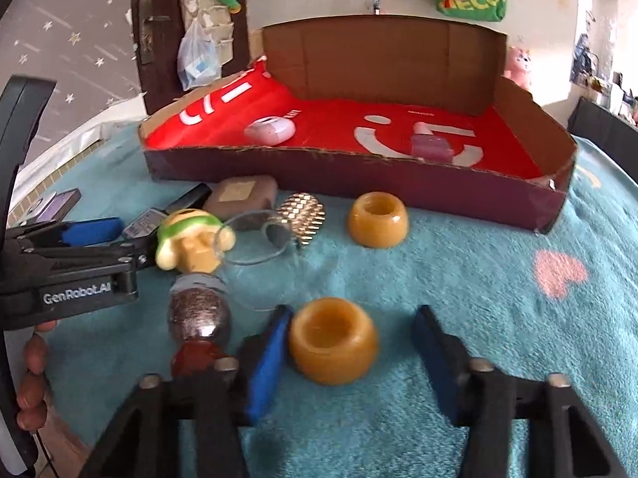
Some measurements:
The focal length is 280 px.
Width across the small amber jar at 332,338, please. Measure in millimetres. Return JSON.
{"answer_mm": 35}
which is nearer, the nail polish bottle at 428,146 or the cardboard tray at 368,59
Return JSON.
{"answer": "nail polish bottle"}
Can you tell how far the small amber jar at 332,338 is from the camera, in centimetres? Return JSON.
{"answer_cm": 10.5}
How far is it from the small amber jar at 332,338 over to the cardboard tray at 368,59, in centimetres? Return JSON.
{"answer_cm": 37.9}
